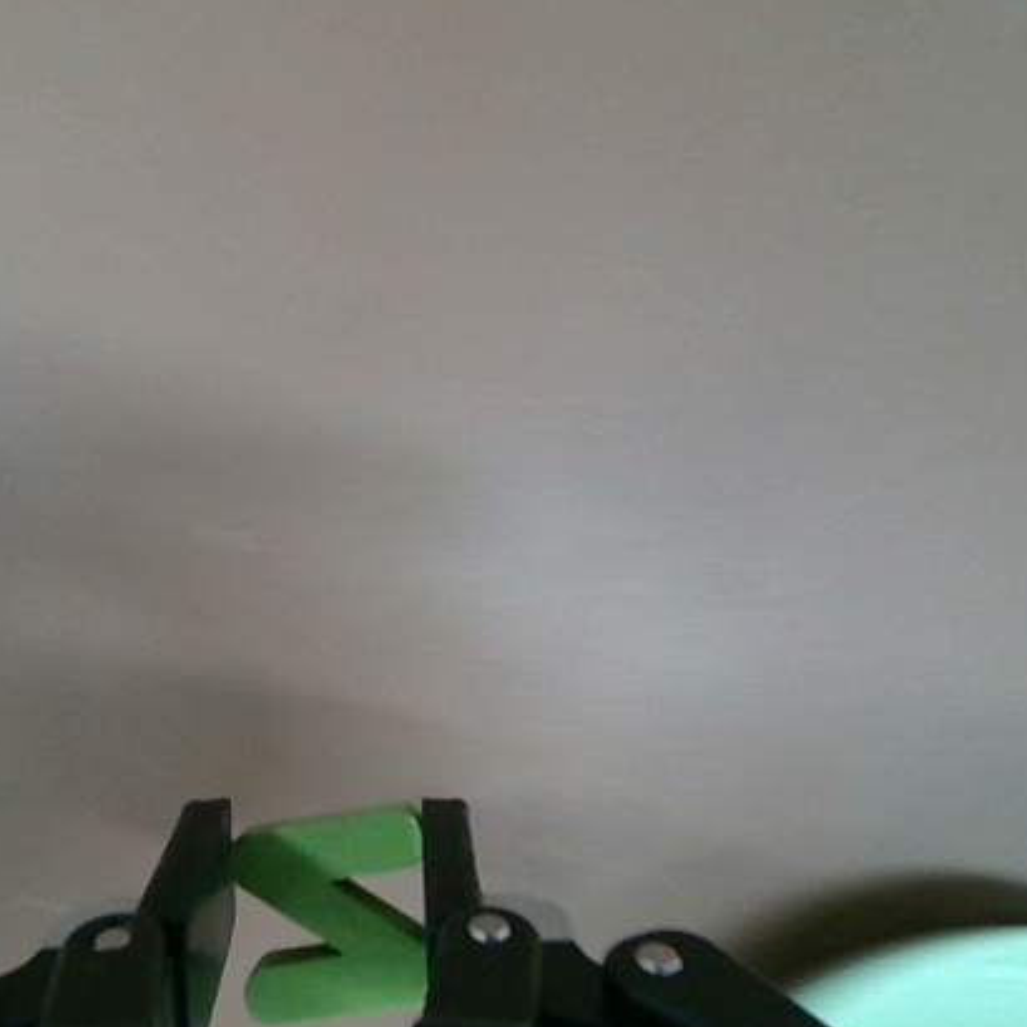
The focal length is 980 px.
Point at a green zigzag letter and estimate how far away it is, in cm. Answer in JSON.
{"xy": [345, 917], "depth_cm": 15.2}
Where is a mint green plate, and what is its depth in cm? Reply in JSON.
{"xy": [1010, 1025], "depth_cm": 21.2}
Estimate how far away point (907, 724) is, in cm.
22.4
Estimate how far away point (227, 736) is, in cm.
21.9
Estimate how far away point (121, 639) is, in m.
0.219
